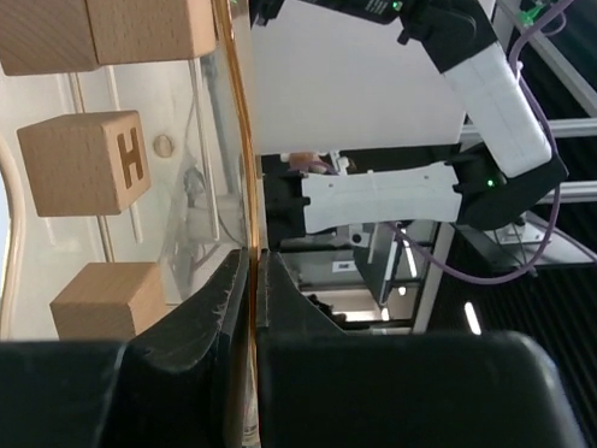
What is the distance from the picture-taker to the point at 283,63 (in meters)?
0.958

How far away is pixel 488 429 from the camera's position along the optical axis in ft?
0.104

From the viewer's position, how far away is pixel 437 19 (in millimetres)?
399

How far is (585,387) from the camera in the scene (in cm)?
283.1

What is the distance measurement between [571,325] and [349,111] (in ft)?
8.632

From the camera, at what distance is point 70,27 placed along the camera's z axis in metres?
0.137

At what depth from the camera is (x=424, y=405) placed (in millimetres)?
32

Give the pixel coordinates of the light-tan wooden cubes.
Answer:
(84, 163)

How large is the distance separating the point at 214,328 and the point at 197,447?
0.077ft

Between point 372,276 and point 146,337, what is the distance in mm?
968

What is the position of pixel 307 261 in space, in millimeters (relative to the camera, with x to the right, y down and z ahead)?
(74, 324, 4108)

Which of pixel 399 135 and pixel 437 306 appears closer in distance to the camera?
pixel 399 135

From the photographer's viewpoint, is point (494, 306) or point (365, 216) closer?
point (365, 216)

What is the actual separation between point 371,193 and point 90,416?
0.575 m

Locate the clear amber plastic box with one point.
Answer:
(228,153)

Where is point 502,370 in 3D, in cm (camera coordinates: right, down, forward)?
(1.4, 1.0, 3.4)

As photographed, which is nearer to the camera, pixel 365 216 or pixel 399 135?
pixel 365 216

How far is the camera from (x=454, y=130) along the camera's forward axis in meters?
1.085

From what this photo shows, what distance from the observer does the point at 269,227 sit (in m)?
0.597
